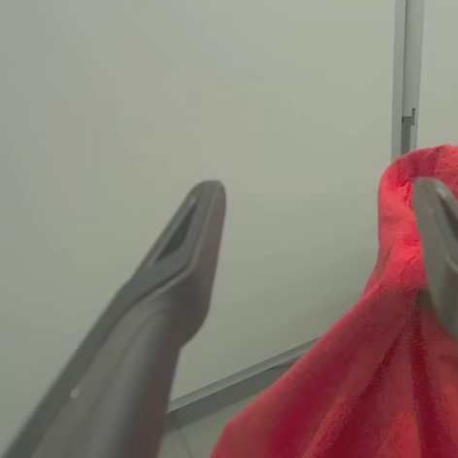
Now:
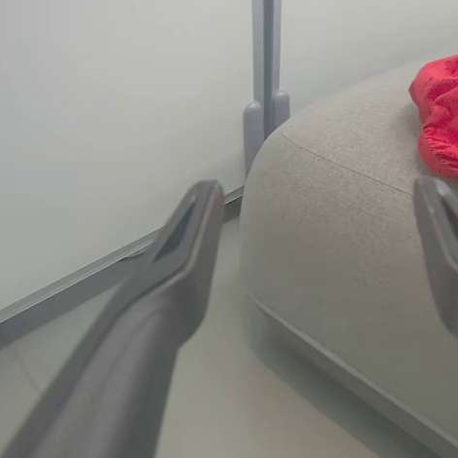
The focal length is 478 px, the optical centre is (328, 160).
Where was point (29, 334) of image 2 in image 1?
[196, 422]
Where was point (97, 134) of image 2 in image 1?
[268, 262]
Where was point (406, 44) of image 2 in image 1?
out of view
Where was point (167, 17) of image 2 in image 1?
[327, 173]
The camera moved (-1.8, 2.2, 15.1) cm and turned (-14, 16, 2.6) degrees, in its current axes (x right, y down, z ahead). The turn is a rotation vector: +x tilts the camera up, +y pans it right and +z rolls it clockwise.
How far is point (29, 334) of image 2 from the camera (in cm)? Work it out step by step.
Match in image 1: (196, 422)
Lens distortion: too large to triangulate
Estimated depth ≈ 67.9 cm
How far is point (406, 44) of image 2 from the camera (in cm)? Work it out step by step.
Match in image 1: out of view, so can't triangulate
Estimated depth ≈ 119.8 cm
